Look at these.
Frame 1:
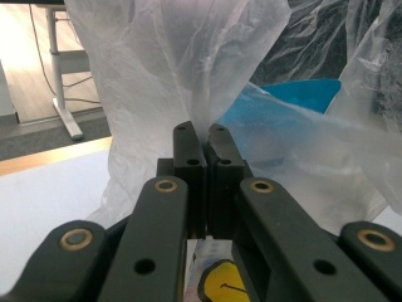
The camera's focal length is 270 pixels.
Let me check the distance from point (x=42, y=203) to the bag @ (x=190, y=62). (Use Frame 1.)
Looks like 372 mm.
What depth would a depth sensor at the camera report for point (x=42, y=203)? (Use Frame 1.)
Maybe 380 mm.
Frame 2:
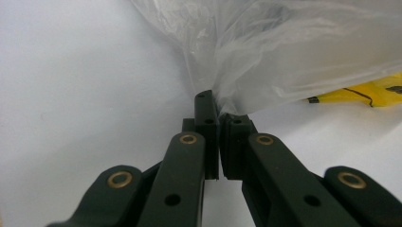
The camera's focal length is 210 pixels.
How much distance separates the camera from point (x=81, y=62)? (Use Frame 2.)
Maybe 112 mm.
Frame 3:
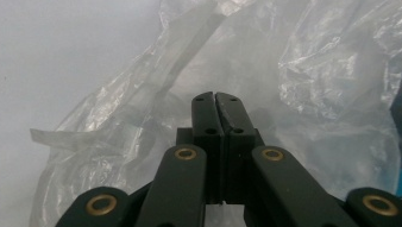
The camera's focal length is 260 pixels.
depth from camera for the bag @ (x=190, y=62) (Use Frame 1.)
I'd estimate 107 mm.
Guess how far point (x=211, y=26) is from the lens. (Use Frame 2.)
Depth: 112 mm.
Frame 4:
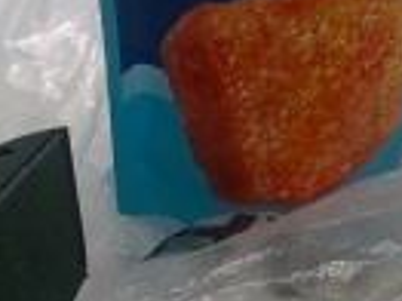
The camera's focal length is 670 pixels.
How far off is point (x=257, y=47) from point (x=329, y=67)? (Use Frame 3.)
Looks like 42 mm.
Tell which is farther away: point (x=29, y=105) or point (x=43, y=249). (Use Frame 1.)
point (x=29, y=105)
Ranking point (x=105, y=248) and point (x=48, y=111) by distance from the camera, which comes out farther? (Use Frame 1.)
Point (x=48, y=111) is deeper.
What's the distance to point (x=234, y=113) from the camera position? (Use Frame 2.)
97 mm from the camera.
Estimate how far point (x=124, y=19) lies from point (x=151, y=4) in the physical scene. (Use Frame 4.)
About 7 mm, straight-line.
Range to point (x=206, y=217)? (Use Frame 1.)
Approximately 94 mm.
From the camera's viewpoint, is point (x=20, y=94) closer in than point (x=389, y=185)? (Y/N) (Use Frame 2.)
Y
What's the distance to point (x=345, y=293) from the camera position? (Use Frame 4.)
It's 161 mm away.
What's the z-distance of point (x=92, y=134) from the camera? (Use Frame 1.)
Maybe 1626 mm.
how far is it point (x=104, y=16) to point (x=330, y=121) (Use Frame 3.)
132 mm
